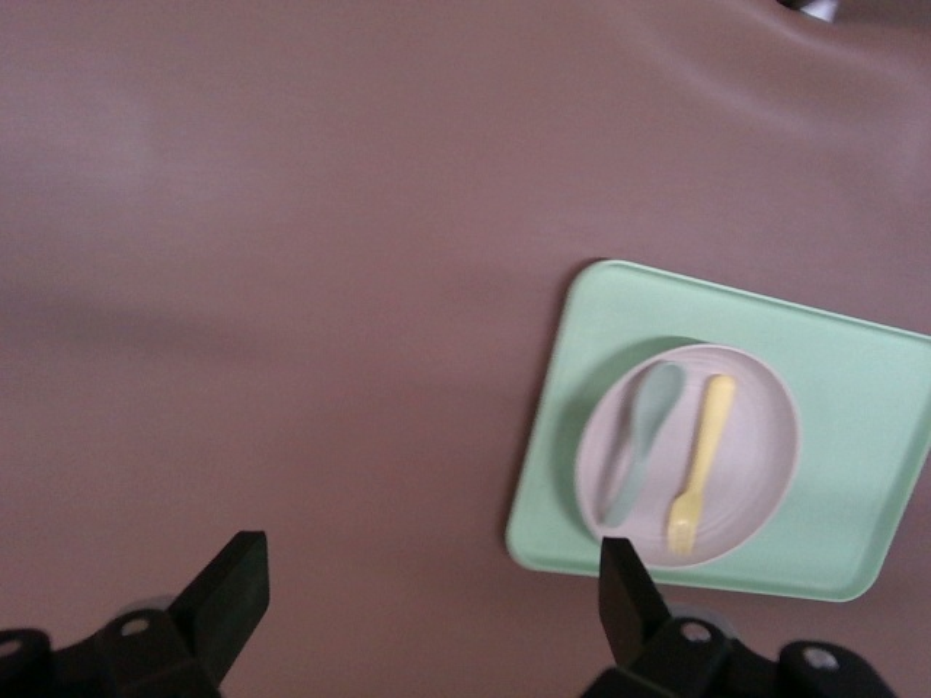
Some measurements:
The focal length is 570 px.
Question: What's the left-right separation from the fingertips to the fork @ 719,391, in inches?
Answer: 8.5 inches to the right

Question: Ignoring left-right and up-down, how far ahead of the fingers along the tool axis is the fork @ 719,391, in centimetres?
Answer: 30.2 centimetres

